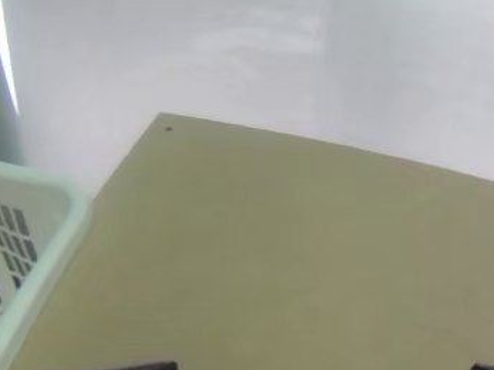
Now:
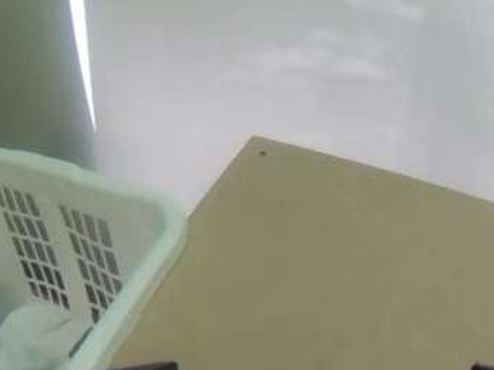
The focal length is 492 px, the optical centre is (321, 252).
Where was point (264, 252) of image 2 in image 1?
[169, 227]
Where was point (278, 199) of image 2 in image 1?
[184, 174]
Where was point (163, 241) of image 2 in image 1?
[67, 223]
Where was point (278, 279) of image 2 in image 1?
[182, 254]
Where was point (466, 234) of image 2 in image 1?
[378, 194]
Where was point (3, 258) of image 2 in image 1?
out of view
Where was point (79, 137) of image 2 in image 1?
[4, 127]
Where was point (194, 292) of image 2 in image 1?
[100, 273]
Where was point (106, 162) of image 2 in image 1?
[29, 150]
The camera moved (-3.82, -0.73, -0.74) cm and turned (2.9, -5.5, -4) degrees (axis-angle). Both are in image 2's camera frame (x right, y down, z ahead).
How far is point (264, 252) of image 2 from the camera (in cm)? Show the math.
In image 1: (169, 227)
Lens distortion: too large to triangulate
Depth ≈ 40.7 cm
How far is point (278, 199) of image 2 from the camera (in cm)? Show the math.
In image 1: (184, 174)
Lens distortion: too large to triangulate
Depth ≈ 45.2 cm
